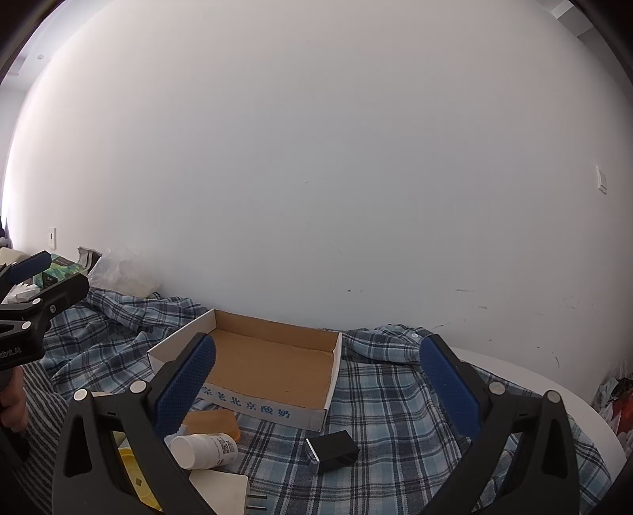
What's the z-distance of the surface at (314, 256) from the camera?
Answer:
About 47.0 cm.
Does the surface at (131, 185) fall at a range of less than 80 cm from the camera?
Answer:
Yes.
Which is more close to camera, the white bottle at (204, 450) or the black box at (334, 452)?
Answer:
The white bottle.
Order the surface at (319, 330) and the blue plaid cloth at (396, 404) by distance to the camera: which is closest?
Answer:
The blue plaid cloth at (396, 404).
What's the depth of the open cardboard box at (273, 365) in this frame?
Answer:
About 34.5 cm.
